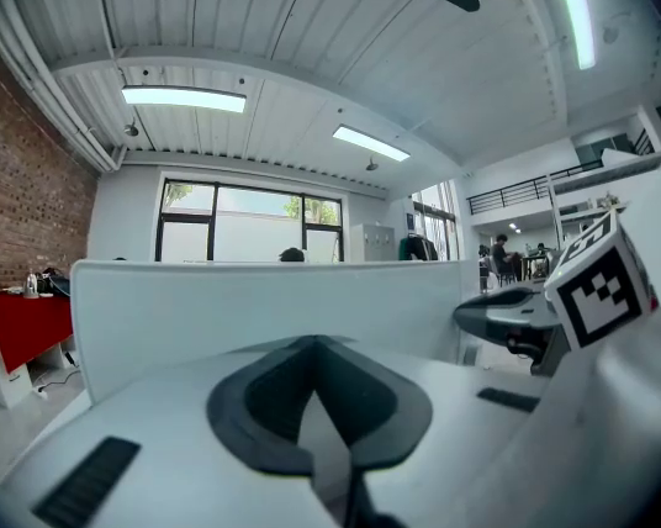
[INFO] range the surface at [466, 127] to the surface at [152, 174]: 4.7 meters
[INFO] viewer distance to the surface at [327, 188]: 3.5 meters
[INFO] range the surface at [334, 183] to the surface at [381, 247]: 1.5 meters
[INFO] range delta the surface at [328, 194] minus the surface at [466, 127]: 1.7 meters
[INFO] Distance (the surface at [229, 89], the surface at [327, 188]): 2.4 meters
